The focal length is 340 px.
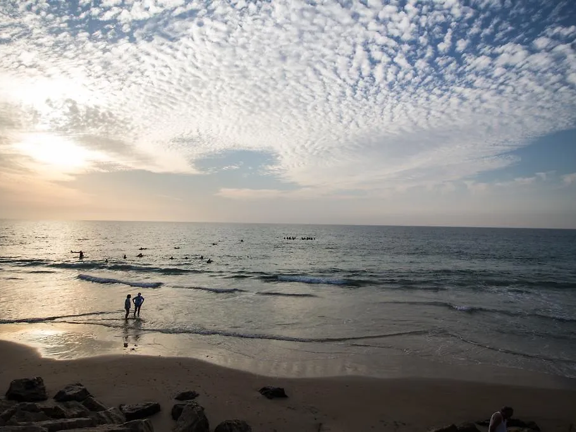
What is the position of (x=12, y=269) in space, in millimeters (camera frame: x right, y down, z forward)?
(-33033, 6428, 39610)

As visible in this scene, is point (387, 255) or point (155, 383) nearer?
point (155, 383)

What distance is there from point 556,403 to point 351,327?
9246 millimetres

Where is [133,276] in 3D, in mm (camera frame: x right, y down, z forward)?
(-17145, 6785, 36992)

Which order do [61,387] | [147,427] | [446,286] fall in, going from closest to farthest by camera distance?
[147,427] < [61,387] < [446,286]

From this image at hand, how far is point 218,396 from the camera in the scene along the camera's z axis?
10.4 metres

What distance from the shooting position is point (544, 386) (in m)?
12.2

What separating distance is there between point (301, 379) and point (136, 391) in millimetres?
5469

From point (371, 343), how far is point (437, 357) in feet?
9.41

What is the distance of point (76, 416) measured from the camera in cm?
798

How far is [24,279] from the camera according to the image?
32.3 m

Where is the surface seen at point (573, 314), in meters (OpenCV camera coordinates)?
(18.48, 6.43, 22.44)

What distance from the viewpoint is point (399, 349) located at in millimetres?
15546

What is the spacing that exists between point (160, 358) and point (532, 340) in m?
17.6

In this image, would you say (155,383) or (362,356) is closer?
(155,383)

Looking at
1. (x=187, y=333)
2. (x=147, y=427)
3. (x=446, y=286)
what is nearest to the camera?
(x=147, y=427)

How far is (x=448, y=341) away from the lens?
1675 cm

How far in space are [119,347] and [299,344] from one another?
8117 millimetres

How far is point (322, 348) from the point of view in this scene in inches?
609

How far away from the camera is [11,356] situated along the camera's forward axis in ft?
43.7

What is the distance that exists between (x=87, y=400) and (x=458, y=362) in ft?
44.7

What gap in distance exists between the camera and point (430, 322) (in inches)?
783
